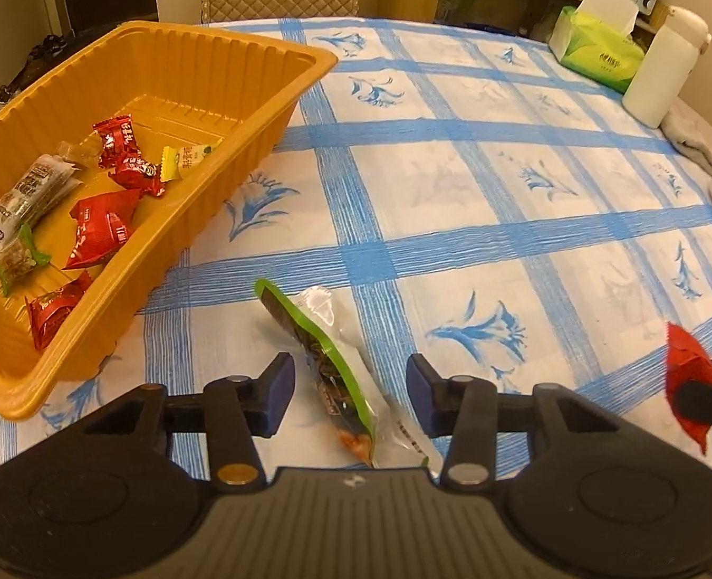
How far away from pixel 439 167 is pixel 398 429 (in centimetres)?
19.3

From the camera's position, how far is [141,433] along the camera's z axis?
70mm

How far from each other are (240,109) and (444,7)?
1.16 metres

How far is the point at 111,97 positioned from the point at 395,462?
0.34 meters

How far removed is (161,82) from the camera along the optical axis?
275 mm

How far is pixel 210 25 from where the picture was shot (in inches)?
14.96

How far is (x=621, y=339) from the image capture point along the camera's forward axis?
217 mm

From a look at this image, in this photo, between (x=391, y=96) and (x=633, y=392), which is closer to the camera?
(x=633, y=392)

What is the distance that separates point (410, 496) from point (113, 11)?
10.481ft

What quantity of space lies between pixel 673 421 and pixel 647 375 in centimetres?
4.1

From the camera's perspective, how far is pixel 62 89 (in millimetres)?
214

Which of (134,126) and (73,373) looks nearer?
(73,373)

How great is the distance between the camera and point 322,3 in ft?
2.79

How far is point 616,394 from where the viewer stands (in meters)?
0.20

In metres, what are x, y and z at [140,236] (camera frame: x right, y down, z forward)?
(-0.085, -0.020, 0.138)

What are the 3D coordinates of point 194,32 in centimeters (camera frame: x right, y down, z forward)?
(-12.6, -19.7, 23.9)

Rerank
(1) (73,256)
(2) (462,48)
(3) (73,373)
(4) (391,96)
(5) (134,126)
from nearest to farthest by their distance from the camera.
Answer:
(3) (73,373), (1) (73,256), (5) (134,126), (4) (391,96), (2) (462,48)

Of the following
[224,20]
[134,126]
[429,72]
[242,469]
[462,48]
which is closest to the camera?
[242,469]

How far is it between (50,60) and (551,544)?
114.57 inches

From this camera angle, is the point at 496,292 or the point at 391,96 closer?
the point at 496,292

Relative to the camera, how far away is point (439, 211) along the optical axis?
0.829ft

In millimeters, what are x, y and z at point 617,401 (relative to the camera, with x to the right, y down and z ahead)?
(158, 71, 194)

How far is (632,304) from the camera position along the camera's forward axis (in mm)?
233
